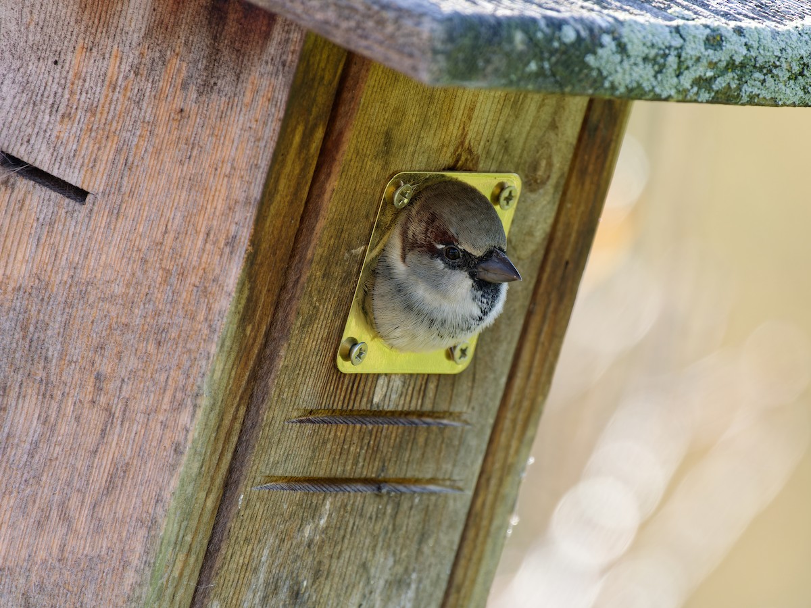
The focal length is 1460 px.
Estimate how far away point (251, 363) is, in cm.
36.4
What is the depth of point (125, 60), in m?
0.365
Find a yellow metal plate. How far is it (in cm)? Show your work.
Pixel: (376, 242)
Endpoints: (368, 372), (463, 173)
Apparent size = √((463 - 368)² + (372 - 173)²) = 221 px
Physical size ≈ 6.0 cm
Distance from the camera = focal length · physical size / apparent size = 1460 · 6.0 / 221 = 39.6 cm
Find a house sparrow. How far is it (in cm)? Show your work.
Pixel: (440, 270)
Endpoints: (408, 349), (473, 187)
Apparent size = √((473 - 408)² + (349 - 187)²) = 175 px
Physical size ≈ 4.7 cm
Distance from the camera = focal length · physical size / apparent size = 1460 · 4.7 / 175 = 39.2 cm
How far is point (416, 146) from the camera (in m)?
0.373
